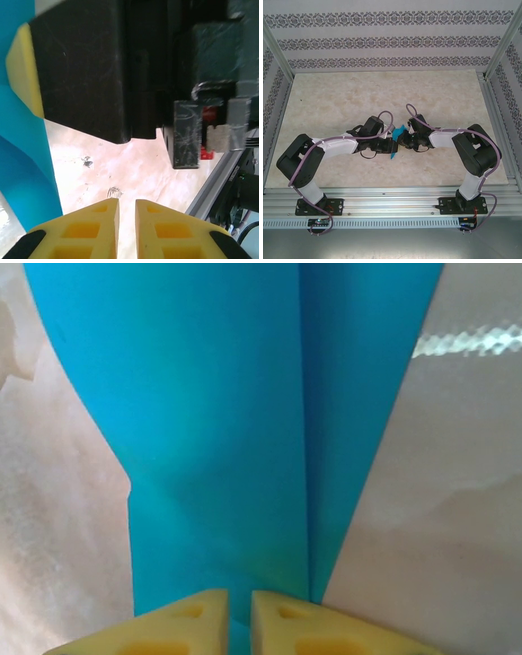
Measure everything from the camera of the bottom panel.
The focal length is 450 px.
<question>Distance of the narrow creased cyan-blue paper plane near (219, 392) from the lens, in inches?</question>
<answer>3.3 inches</answer>
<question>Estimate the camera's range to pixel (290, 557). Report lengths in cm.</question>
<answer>8.5 centimetres</answer>
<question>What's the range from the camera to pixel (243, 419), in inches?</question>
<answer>3.3 inches</answer>
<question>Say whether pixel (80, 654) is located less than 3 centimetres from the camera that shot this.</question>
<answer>Nope</answer>
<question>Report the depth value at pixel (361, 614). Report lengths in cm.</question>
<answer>7.8 centimetres</answer>
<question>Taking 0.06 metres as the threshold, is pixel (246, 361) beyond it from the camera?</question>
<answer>Yep</answer>
